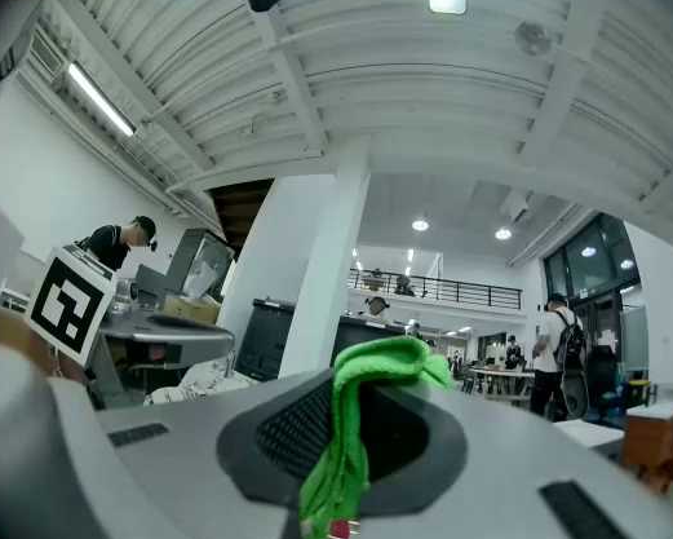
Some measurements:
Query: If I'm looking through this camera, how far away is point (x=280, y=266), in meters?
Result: 1.765
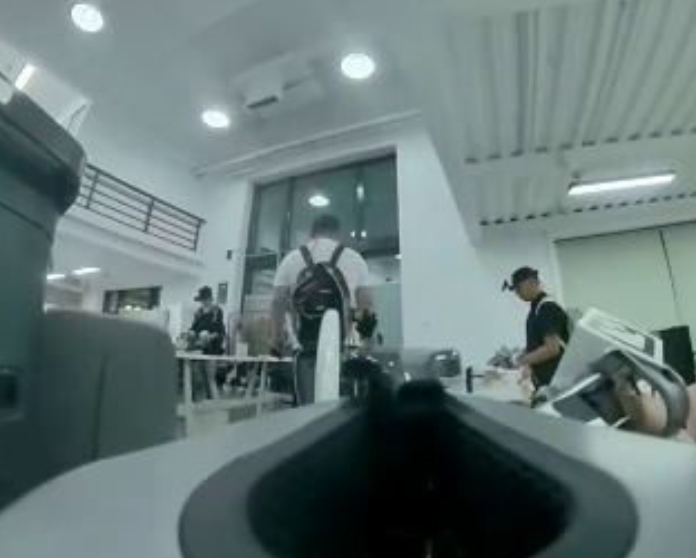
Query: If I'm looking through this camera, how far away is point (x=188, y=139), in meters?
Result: 5.697
